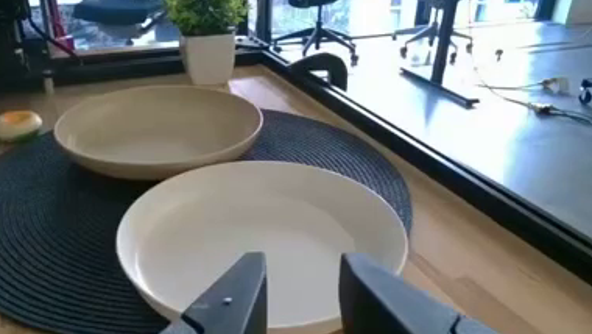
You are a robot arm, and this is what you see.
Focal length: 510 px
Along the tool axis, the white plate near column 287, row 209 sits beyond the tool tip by 0.279 metres.
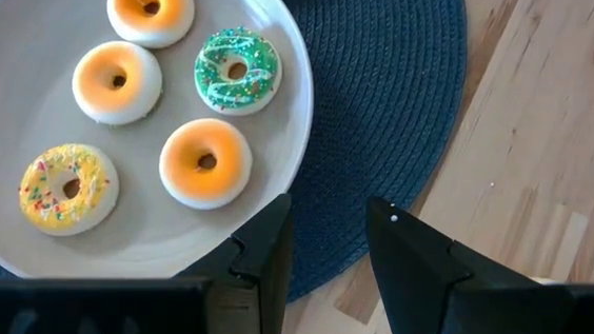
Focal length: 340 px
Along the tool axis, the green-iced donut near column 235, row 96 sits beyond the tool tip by 0.087 metres.
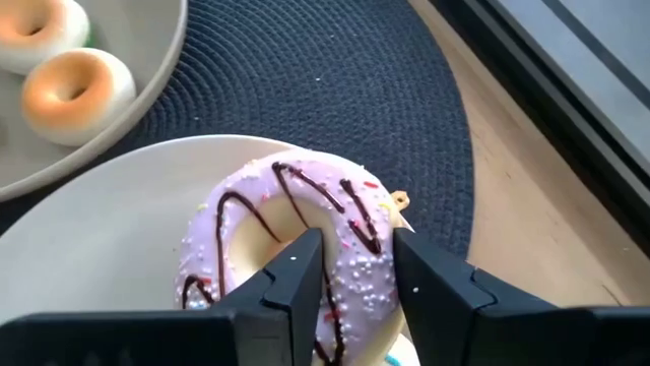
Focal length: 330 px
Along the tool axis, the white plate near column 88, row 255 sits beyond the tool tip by 0.028 metres.
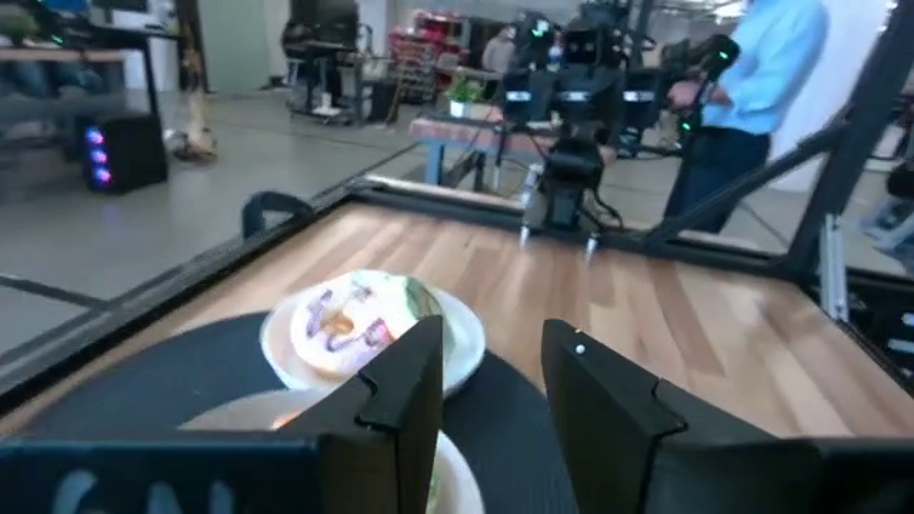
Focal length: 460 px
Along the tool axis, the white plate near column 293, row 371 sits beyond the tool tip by 0.223 metres.
